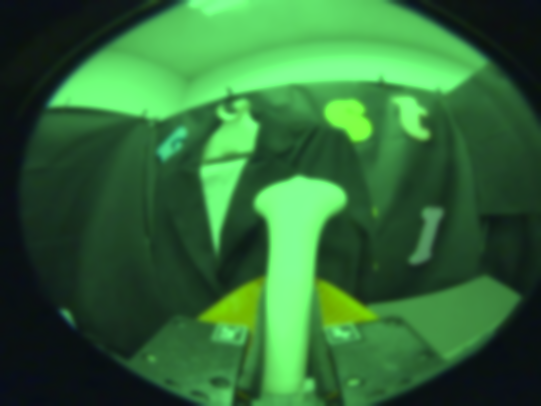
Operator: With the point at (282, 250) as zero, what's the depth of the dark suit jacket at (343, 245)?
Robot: 10.3 centimeters farther.
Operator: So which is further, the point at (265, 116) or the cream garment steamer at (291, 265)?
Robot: The point at (265, 116) is further away.
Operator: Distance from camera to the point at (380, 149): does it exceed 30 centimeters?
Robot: yes
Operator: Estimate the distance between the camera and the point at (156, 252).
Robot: I'd say 30.5 centimeters.
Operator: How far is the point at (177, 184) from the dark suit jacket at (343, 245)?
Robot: Straight line: 28.9 centimeters.
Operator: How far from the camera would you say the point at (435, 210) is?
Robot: 56.6 centimeters from the camera.
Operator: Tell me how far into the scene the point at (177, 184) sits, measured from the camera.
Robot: Around 29.5 centimeters.
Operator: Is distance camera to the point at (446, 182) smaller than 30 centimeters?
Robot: no
